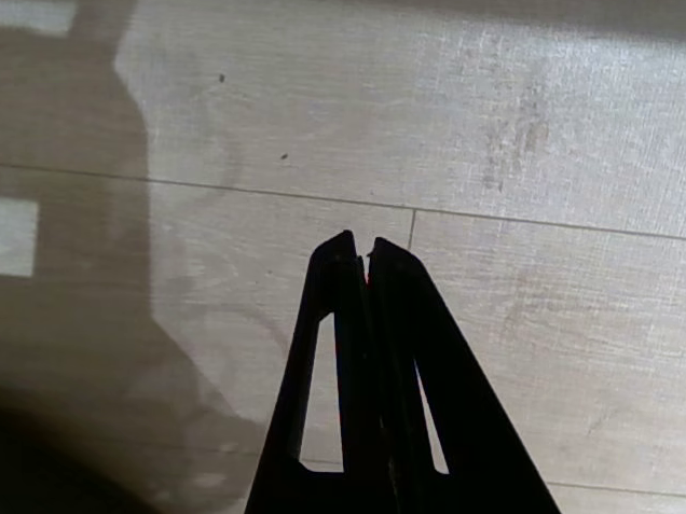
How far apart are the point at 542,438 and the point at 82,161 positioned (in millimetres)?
381

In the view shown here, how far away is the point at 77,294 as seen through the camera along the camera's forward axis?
0.477 meters

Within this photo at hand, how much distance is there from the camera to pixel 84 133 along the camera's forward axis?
0.450 metres

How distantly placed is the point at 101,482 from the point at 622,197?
1.400 feet

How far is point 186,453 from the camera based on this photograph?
1.678ft

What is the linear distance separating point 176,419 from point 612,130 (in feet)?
1.185

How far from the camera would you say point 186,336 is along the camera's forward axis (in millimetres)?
488

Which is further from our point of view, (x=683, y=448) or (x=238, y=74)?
(x=683, y=448)

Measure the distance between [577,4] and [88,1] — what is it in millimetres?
302

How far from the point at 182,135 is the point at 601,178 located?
277 millimetres

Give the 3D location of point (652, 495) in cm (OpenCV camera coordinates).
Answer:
(23.5, 18.3, 53.6)

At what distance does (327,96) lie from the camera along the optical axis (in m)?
0.450

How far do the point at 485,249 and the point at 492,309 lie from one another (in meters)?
0.044

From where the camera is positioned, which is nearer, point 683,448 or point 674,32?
point 674,32

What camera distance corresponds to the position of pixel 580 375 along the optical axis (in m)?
0.507

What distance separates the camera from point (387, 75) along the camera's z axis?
17.65 inches

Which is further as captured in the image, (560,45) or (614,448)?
(614,448)

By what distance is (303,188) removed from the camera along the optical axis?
1.525 feet

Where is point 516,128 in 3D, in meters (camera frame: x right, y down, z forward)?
(0.111, -0.083, 0.460)

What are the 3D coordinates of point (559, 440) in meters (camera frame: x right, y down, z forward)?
(0.159, 0.136, 0.520)

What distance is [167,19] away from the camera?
434 millimetres
